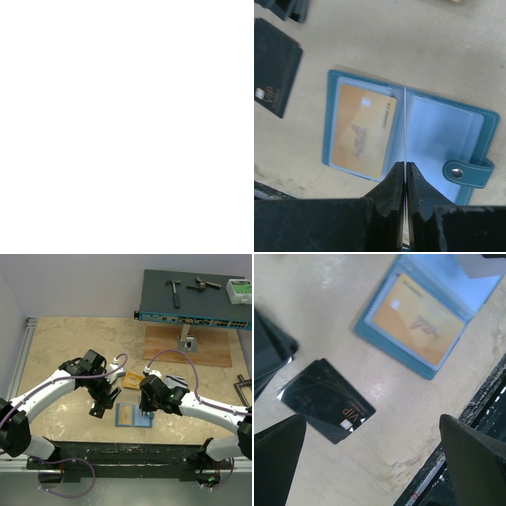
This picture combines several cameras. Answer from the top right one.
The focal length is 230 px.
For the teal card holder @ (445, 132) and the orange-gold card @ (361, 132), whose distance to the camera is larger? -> orange-gold card
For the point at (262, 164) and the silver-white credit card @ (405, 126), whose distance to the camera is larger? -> point at (262, 164)
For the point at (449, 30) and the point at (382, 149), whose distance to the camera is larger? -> point at (382, 149)
